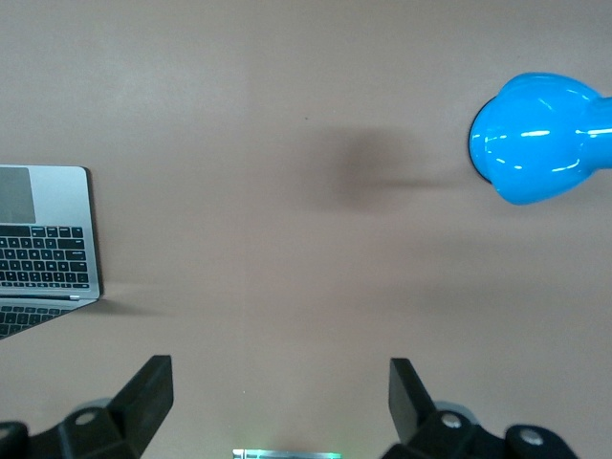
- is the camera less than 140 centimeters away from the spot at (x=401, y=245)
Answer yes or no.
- yes
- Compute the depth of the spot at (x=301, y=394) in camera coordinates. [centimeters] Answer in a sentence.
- The camera sees the spot at (x=301, y=394) at a depth of 64.1 centimeters.
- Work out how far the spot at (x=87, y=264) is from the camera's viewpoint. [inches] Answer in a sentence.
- The distance between the lens and the spot at (x=87, y=264) is 22.9 inches.
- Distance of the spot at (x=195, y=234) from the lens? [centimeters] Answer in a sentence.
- The estimated depth of the spot at (x=195, y=234) from the camera is 57.8 centimeters.
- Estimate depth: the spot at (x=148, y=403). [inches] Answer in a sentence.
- The range from the camera to the spot at (x=148, y=403) is 5.0 inches.
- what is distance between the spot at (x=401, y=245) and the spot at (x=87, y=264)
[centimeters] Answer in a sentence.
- The vector from the spot at (x=401, y=245) to the spot at (x=87, y=264) has a length of 49.7 centimeters.
